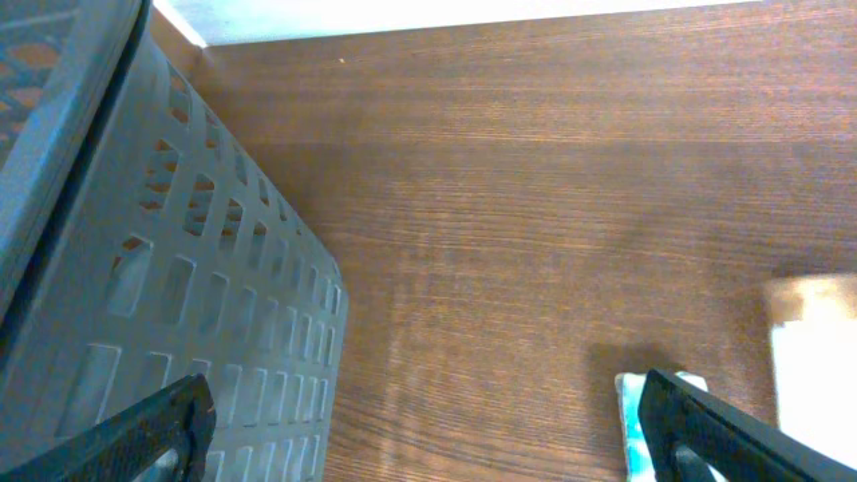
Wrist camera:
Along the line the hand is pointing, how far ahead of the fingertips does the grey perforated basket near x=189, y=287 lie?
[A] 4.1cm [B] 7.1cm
B
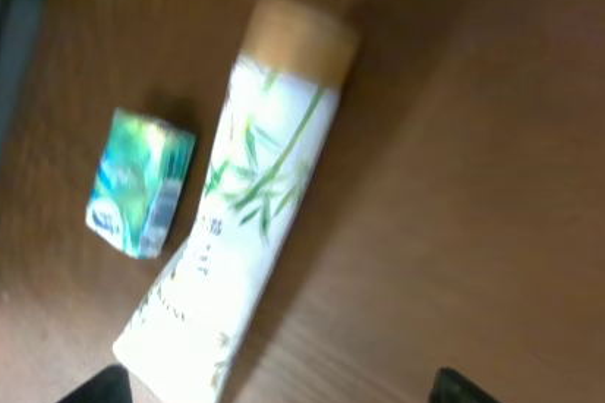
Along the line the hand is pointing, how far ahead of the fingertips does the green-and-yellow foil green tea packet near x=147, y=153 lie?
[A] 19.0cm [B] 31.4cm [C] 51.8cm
A
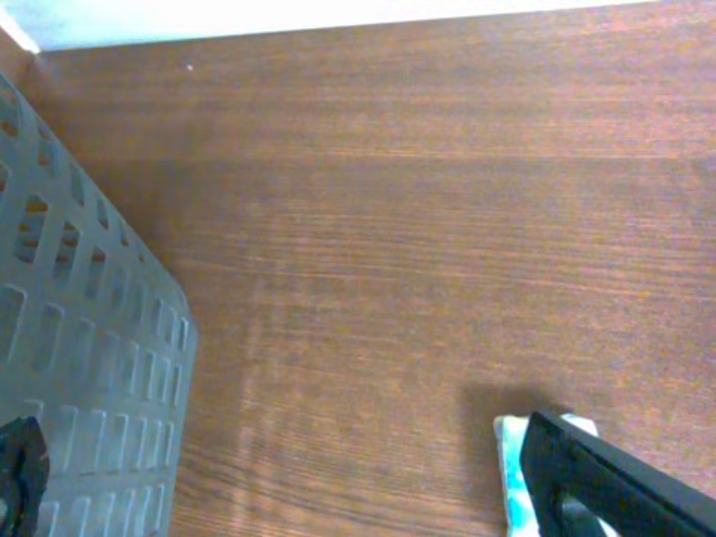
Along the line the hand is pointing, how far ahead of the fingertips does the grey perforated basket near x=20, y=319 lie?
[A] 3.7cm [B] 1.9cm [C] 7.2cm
C
